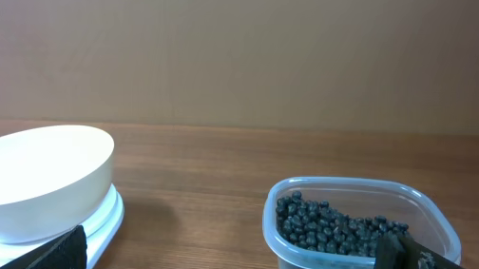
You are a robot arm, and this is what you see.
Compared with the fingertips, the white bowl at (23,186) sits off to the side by 25.9 cm to the left.
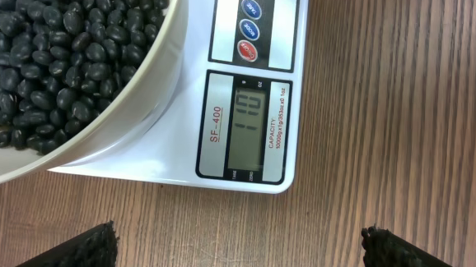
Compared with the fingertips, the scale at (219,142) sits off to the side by 1.7 cm to the left.
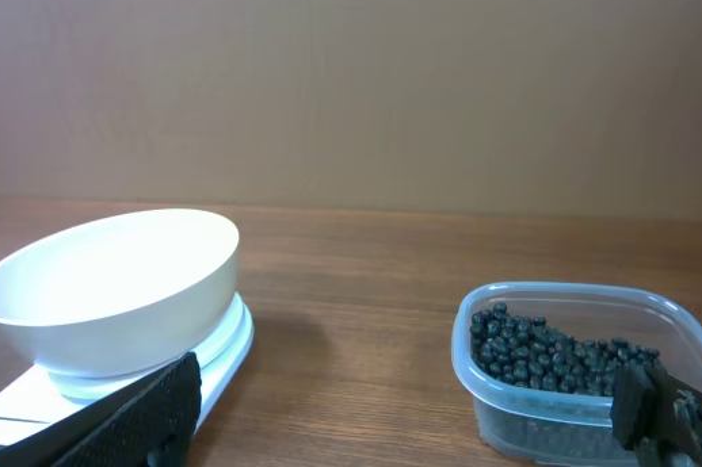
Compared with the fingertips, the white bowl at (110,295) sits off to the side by 26.1 cm to the left.
